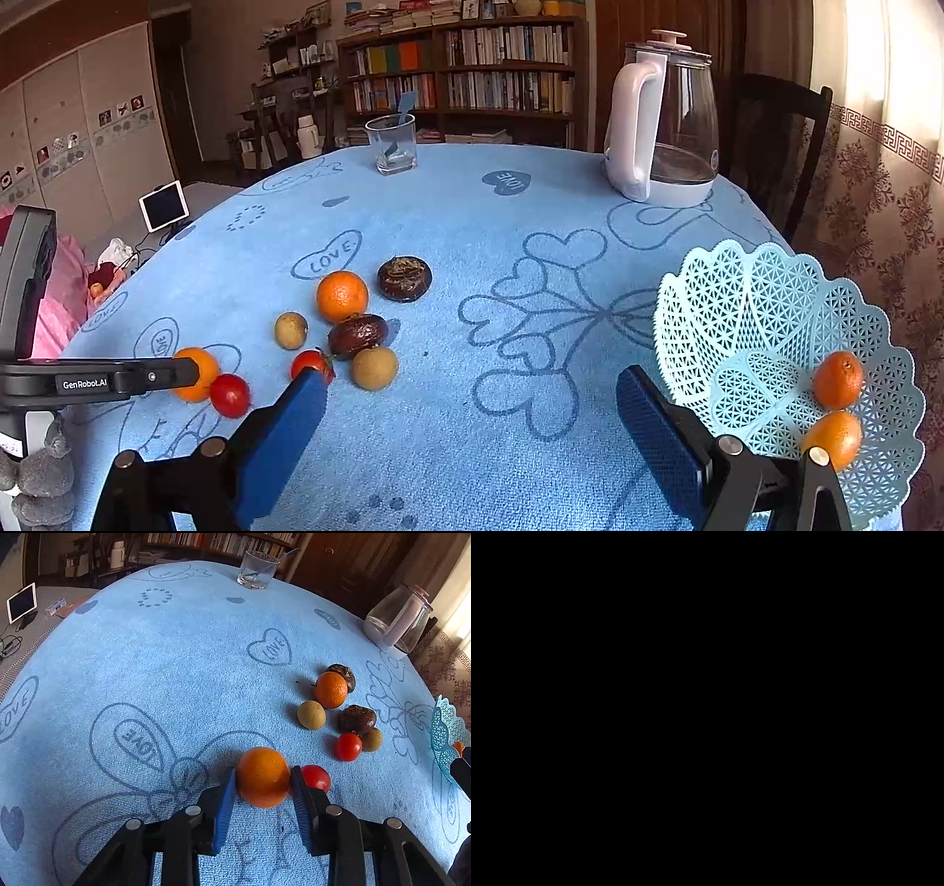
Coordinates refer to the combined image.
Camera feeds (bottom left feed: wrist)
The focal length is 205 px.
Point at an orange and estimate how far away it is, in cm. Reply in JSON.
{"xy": [263, 777], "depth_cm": 11.4}
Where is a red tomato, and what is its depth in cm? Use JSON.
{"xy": [317, 777], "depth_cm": 13.4}
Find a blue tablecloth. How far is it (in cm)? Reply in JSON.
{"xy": [166, 660], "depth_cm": 17.7}
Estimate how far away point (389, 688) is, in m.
0.31
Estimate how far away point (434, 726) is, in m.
0.25
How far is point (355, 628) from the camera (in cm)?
43.2
